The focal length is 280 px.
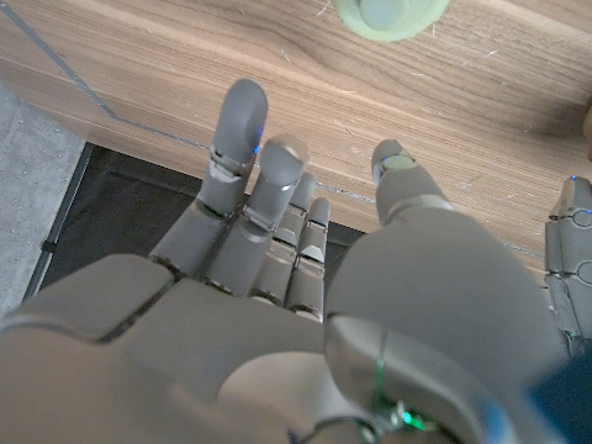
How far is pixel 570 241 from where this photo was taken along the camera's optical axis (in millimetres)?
180

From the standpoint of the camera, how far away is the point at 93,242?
2.260 feet

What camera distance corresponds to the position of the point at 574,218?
7.11 inches

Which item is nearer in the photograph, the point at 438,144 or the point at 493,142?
the point at 493,142

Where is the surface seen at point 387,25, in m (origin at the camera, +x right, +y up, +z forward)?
(0.049, 0.097, 0.152)

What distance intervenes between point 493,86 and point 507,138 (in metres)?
0.068

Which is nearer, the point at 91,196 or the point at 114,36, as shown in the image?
the point at 114,36

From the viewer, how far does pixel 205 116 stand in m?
0.377

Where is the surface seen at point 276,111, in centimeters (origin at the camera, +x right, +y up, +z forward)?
(-2.2, 11.5, 31.5)

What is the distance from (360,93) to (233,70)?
0.123m

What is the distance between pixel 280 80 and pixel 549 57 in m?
0.191

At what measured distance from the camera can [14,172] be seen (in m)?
0.563

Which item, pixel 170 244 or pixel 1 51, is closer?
pixel 170 244

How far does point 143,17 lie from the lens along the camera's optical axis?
23.6 cm

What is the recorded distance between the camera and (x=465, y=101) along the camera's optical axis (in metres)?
0.224

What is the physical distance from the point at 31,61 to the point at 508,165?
59.9cm

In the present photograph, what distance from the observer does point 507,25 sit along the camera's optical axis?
16.3 centimetres

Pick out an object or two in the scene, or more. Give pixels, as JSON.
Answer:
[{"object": "green disc", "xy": [389, 15]}]
